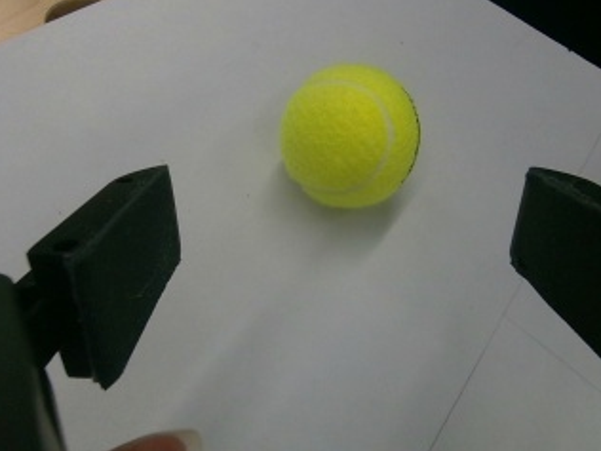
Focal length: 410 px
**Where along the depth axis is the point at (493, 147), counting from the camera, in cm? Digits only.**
26

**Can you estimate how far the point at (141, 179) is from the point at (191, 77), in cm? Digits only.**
17

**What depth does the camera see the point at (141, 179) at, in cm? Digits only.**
9

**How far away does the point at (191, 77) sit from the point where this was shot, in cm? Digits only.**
25

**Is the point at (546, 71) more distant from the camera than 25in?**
no

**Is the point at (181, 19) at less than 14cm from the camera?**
no

